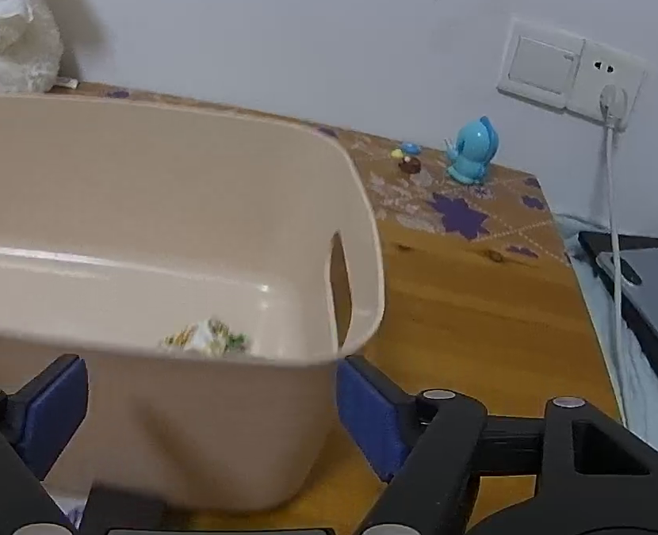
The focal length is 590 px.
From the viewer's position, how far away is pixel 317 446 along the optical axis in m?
0.236

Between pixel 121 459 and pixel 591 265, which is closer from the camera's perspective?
pixel 121 459

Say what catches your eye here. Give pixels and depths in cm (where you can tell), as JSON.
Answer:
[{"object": "beige plastic basket", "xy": [98, 126], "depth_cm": 33.6}, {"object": "floral scrunchie", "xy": [205, 338]}]

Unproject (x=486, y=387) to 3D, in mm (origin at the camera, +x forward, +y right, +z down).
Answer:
(372, 104, 77)

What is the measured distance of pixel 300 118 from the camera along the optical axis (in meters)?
0.677

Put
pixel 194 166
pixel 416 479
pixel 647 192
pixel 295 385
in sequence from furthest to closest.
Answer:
1. pixel 647 192
2. pixel 194 166
3. pixel 295 385
4. pixel 416 479

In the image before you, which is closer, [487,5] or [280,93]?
[487,5]

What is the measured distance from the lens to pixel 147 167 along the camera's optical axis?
354 millimetres

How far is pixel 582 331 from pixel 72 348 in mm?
393

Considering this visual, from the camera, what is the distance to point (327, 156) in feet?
1.098

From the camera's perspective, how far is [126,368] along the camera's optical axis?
178 mm

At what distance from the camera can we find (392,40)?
24.35 inches

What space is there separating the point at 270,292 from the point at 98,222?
124mm

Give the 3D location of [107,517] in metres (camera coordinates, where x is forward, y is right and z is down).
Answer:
(0.213, -0.085, 0.103)

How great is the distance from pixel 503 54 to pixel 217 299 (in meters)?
0.440

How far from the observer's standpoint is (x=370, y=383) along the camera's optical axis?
123mm

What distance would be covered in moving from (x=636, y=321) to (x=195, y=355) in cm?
52.0

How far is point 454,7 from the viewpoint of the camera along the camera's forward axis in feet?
1.940
